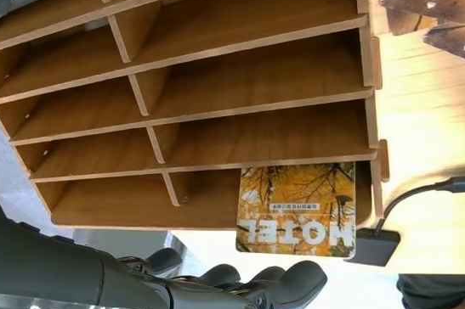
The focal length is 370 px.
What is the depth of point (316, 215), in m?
0.162
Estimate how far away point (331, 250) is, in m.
0.155
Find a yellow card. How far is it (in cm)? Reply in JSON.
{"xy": [296, 210], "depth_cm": 16.6}
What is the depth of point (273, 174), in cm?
17.6
